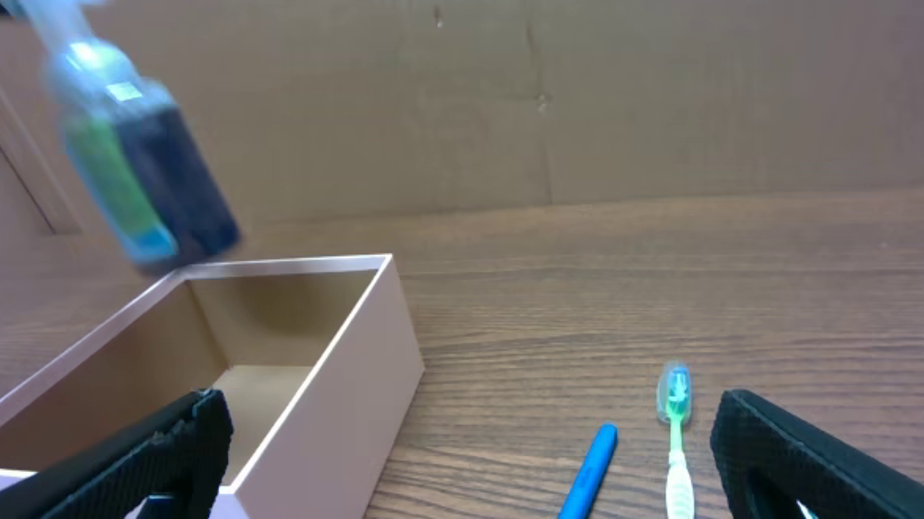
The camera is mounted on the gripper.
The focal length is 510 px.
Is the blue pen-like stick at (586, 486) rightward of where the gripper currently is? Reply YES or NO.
YES
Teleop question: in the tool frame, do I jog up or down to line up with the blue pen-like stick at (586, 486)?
Down
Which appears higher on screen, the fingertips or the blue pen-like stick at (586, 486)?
The fingertips
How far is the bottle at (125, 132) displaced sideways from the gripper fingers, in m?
Left 0.182m
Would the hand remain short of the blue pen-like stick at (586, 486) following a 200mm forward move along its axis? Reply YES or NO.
NO
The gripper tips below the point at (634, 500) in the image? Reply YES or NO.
NO
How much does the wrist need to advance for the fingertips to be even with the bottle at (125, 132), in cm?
19.4cm
